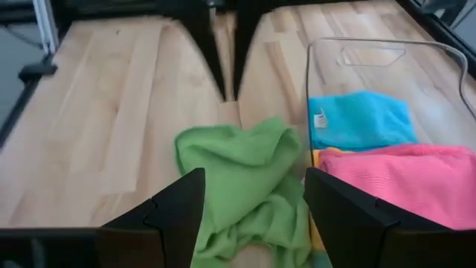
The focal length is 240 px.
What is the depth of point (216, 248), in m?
0.232
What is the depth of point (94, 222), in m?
0.272
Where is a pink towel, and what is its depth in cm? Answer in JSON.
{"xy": [417, 175], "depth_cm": 18.1}
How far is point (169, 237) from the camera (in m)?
0.062
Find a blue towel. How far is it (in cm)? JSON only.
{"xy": [367, 125], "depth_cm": 28.5}
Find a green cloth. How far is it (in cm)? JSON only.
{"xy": [255, 209], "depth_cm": 25.4}
